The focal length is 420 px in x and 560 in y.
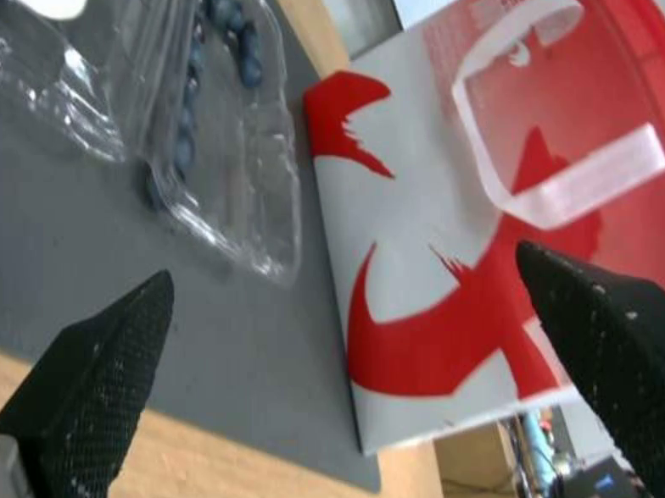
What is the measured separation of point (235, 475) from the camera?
204mm

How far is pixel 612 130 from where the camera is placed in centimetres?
28.3

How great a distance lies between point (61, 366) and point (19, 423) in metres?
0.01

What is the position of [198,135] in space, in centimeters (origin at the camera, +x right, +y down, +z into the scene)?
(-8.1, -5.2, 24.6)

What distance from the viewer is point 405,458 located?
0.45 m

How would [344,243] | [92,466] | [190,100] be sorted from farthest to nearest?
[344,243]
[190,100]
[92,466]

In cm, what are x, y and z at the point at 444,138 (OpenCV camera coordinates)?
(9.3, -6.9, 34.9)

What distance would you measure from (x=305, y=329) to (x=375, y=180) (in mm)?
126

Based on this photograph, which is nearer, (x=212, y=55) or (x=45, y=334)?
(x=45, y=334)

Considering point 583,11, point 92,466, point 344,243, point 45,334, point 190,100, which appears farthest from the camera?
point 344,243

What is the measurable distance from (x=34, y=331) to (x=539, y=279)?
155mm

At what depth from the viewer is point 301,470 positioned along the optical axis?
10.21 inches

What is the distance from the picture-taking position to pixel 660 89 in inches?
10.91

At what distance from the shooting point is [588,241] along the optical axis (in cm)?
29.1

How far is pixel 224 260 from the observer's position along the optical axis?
24.2 cm

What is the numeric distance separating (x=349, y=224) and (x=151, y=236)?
0.22 m

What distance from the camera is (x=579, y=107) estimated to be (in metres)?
0.29

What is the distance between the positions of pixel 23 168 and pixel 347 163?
29.0cm

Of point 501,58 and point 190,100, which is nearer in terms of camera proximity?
point 190,100

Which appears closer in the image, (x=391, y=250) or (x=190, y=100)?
(x=190, y=100)

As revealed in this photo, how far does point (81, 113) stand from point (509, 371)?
295mm

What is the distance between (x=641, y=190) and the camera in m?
0.28

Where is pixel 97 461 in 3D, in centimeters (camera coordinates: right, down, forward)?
(-4.6, 3.1, 7.8)
